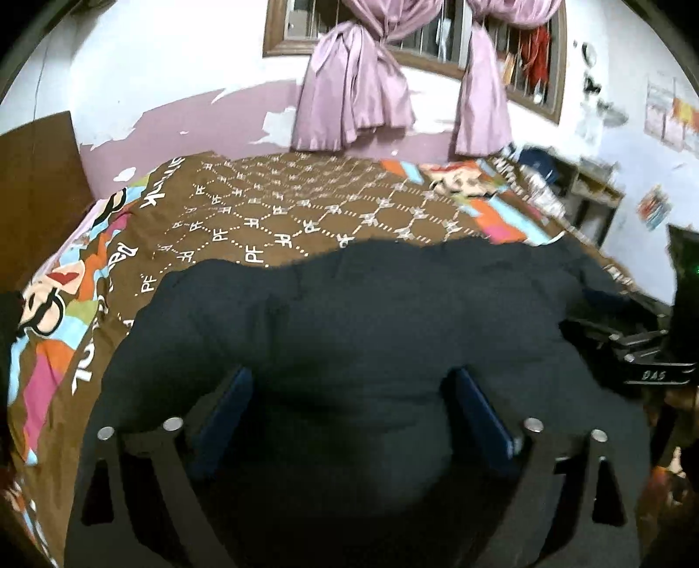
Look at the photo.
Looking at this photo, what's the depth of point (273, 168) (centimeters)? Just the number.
78.0
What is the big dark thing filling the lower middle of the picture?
It looks like a piece of black cloth, possibly a garment, being held up or spread out.
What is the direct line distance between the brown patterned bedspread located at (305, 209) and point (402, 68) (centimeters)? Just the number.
89.5
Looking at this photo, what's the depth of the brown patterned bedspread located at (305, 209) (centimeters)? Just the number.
49.9
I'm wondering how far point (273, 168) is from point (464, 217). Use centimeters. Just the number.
61.6
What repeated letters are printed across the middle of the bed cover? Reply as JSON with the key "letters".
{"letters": "PF"}
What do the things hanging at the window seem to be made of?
They seem to be made of a soft, slightly shiny fabric.
